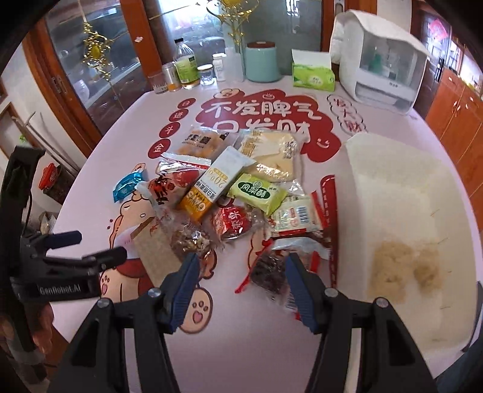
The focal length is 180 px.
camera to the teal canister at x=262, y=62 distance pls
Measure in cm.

41.8 centimetres

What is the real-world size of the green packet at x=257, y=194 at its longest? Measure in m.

0.066 metres

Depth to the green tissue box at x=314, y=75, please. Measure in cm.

40.5 centimetres

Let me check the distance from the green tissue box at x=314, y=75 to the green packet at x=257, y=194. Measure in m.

0.449 metres

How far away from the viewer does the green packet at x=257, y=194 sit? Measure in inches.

9.1 inches

